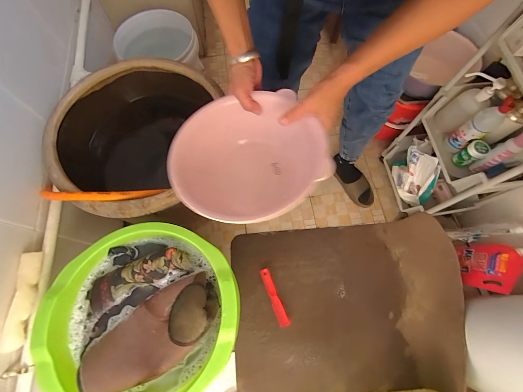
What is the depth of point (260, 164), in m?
0.396
